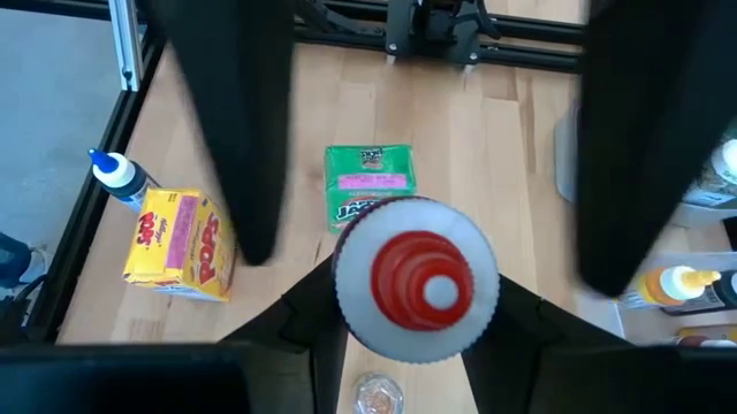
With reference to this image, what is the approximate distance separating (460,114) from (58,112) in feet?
5.191

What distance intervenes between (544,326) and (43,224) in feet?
5.235

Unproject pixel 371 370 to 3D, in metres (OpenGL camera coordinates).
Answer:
(0.005, -0.159, -0.357)

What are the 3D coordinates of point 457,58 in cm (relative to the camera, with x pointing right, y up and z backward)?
(12.0, 19.2, -48.9)

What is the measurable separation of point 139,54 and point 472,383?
1.730ft

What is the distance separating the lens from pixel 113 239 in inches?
15.24

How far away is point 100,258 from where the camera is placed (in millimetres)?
379

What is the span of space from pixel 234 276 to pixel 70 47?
1.699 meters

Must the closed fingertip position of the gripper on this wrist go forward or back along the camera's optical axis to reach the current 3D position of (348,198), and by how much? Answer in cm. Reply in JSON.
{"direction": "forward", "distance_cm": 20.6}

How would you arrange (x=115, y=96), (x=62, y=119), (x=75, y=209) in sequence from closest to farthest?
(x=75, y=209) < (x=115, y=96) < (x=62, y=119)

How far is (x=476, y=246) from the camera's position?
62 mm

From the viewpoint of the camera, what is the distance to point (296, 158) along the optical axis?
1.436 feet

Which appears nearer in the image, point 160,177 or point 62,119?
point 160,177

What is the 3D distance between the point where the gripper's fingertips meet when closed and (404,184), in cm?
19.5

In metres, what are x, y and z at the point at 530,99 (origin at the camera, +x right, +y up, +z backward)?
(0.218, 0.140, -0.496)

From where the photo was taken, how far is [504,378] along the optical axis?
0.071 m

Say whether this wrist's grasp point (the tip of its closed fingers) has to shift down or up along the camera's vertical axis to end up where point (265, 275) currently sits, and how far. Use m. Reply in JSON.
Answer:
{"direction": "down", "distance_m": 0.054}

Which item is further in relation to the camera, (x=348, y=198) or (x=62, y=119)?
(x=62, y=119)

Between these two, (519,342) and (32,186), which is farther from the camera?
(32,186)

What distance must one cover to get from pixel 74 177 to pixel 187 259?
135.8cm

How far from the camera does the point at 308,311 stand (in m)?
0.069

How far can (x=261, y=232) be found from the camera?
60 mm

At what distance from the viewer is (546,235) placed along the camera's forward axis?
42.3 cm

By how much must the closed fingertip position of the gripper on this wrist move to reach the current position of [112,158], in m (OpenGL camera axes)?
(-0.224, 0.057, -0.202)

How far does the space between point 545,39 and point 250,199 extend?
1.946 ft

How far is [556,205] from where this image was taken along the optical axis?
0.439m

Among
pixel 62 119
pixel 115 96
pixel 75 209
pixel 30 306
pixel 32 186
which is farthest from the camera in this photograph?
pixel 62 119
